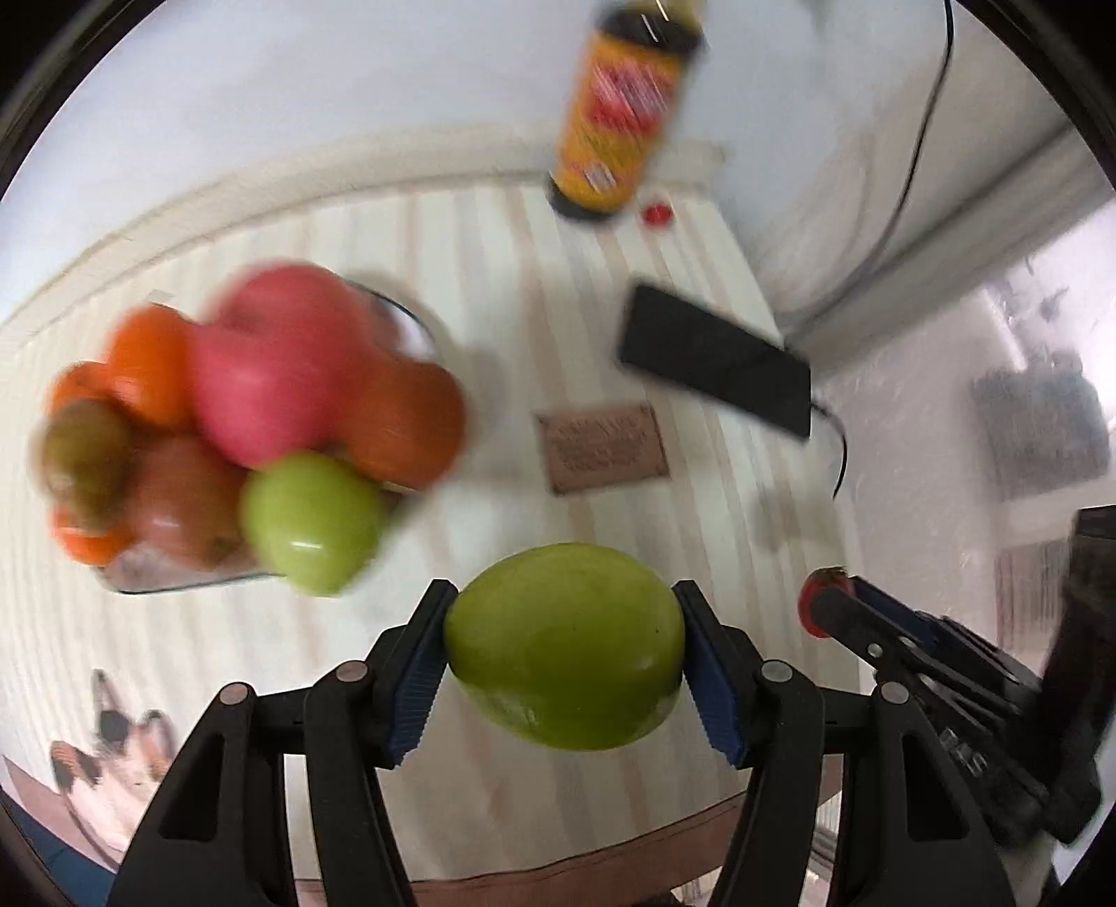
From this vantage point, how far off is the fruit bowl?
About 8.2 inches

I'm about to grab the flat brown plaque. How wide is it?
About 1.9 inches

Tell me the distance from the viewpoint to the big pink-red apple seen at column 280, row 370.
About 5.4 inches

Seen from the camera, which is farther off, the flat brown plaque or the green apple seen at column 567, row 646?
The flat brown plaque

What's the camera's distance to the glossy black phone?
About 10.5 inches

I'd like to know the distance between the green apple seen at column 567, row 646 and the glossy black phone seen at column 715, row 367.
About 9.4 inches

